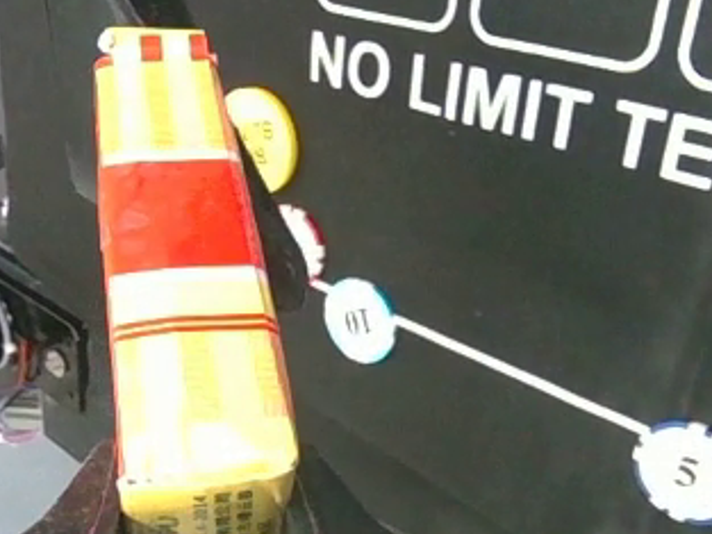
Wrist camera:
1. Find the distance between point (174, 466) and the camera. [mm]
106 mm.
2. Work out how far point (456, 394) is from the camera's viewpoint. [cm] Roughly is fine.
43 cm.
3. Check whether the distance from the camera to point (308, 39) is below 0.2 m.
No.
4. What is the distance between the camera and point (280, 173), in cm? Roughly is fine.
46 cm.
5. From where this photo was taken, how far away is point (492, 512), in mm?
434 mm.
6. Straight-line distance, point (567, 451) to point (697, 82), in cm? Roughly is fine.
15 cm.
